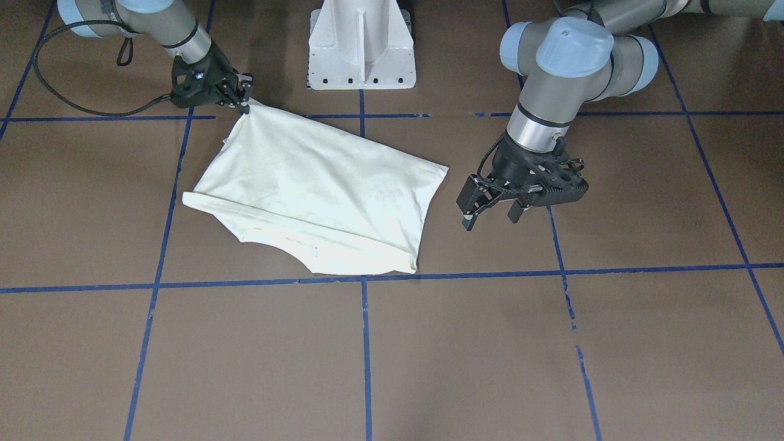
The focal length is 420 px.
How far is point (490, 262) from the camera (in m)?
0.86
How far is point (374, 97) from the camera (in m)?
1.02
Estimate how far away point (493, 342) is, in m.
0.79
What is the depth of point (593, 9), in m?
0.66
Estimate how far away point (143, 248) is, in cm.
84.2
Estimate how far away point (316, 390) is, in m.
0.75
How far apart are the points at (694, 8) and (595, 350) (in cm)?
64.7
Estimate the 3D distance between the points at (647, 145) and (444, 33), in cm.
57.8
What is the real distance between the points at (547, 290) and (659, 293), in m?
0.23
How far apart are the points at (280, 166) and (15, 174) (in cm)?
55.3
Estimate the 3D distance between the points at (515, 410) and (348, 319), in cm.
34.0
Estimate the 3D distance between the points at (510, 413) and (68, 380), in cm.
77.4
